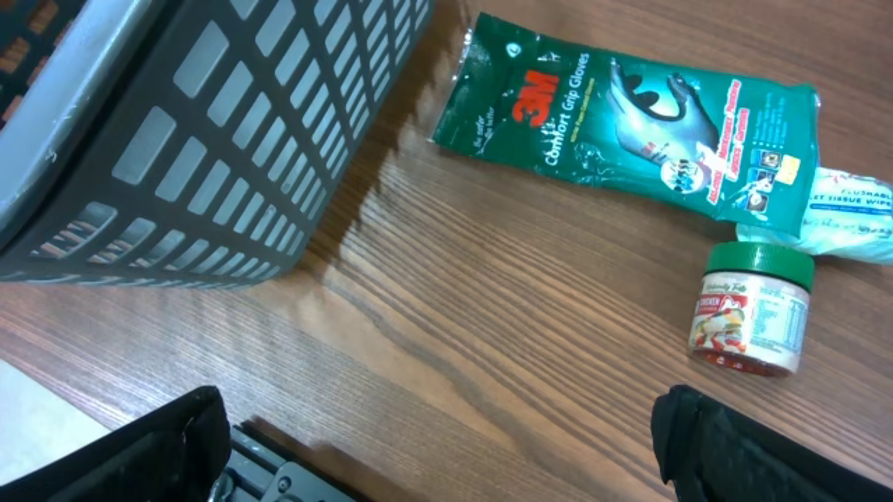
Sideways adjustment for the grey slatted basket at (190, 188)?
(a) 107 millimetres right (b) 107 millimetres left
(b)
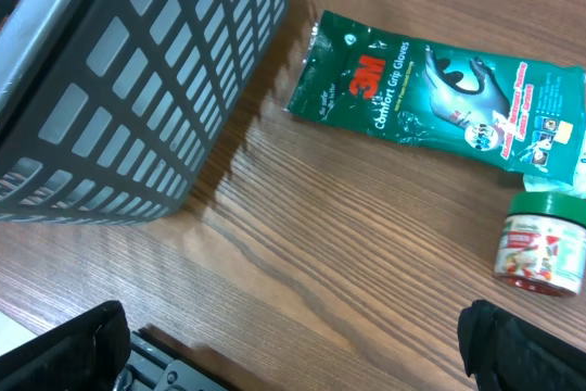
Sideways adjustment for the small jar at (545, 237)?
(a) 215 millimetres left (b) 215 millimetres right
(b)
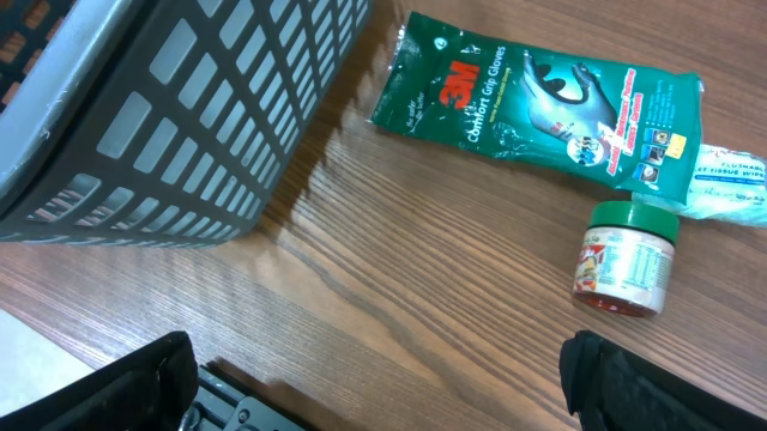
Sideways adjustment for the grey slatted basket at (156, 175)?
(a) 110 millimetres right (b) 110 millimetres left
(b)
